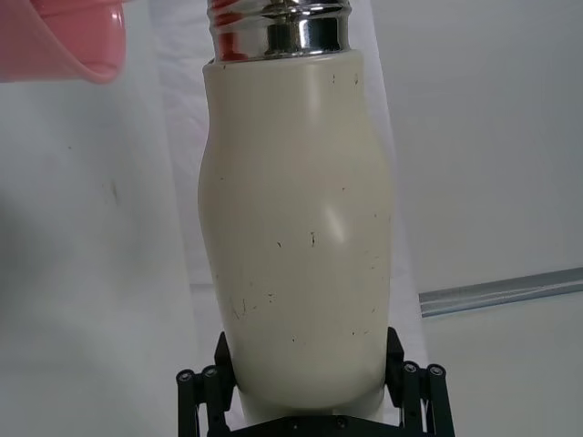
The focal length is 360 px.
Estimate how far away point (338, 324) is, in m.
0.128
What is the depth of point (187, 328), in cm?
40.8
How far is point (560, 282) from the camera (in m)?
0.726
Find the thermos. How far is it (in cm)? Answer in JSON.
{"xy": [297, 228], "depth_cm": 11.0}
